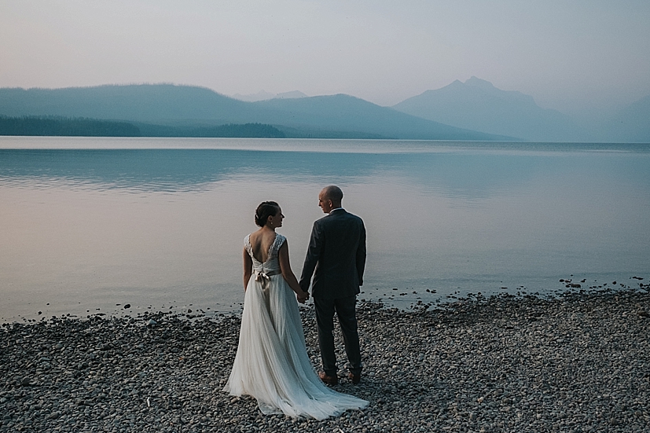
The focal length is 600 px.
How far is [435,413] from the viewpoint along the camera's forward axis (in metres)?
6.60

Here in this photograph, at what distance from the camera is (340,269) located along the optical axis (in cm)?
707

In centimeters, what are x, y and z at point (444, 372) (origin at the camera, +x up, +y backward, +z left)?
(-205, -790, -157)

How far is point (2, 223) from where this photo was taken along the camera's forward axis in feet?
74.9

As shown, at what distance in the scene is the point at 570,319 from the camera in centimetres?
1071

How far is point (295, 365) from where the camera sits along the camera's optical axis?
22.7ft

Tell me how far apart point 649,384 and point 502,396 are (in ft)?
6.53

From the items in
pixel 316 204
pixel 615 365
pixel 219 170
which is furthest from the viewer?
pixel 219 170

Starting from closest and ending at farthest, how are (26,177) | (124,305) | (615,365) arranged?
1. (615,365)
2. (124,305)
3. (26,177)

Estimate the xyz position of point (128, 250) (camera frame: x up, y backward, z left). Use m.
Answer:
(-1.05, -18.39, 6.10)

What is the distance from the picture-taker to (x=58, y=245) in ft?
62.3

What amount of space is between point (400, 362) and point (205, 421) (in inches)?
119

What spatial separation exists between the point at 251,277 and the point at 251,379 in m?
1.17

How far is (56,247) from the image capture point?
18.8 m

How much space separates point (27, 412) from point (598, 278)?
13.4 meters

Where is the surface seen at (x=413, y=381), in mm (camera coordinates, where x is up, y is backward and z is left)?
(-2089, -7587, -1123)

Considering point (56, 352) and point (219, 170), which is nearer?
point (56, 352)

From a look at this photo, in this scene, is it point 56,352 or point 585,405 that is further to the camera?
point 56,352

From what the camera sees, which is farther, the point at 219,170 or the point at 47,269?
the point at 219,170

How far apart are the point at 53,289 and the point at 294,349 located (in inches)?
343

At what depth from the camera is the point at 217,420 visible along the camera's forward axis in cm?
639

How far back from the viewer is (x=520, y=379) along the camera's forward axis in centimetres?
766

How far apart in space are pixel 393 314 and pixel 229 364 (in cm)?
396
